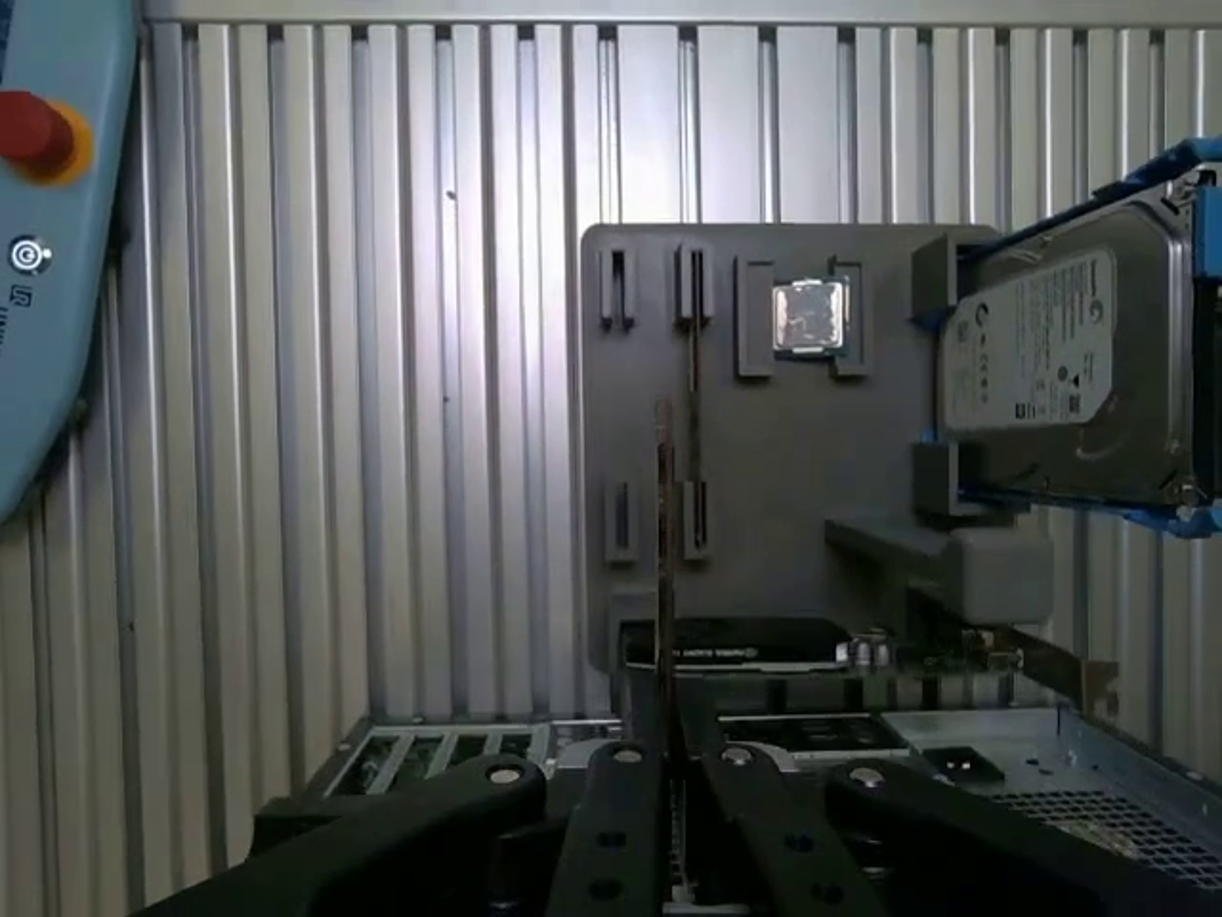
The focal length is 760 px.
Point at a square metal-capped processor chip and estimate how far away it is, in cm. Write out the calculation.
Position in the image: (808, 306)
Opposite edges: (810, 280), (813, 357)
Apparent span = sqrt((813 - 810)^2 + (357 - 280)^2) = 77 px
Actual span: about 3.6 cm
Depth = focal length * actual span / apparent span = 760 * 3.6 / 77 = 35.5 cm
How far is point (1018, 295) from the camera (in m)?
0.294
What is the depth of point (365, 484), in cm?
36.2
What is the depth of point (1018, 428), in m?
0.296
